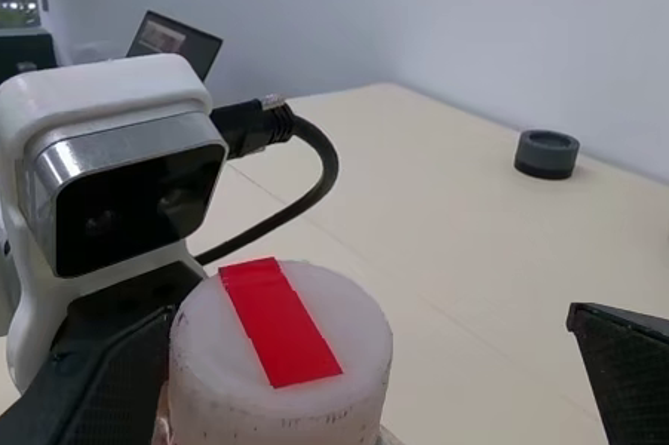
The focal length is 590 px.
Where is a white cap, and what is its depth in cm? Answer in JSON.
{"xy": [260, 441], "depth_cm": 9.1}
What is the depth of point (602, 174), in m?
0.61
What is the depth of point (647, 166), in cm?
59.4
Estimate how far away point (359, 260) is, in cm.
44.0
